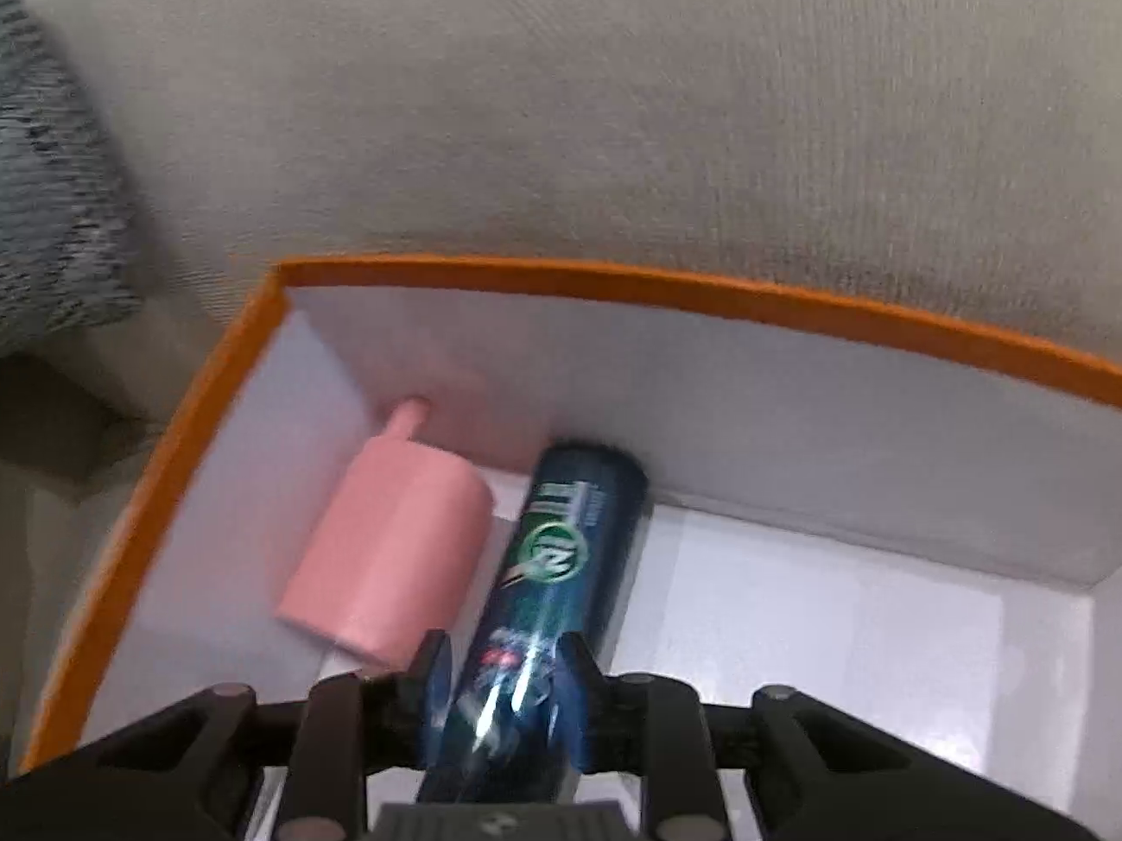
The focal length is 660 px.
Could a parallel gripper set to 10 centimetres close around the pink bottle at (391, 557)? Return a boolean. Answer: true
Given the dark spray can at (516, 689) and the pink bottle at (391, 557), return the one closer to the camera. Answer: I'd say the dark spray can.
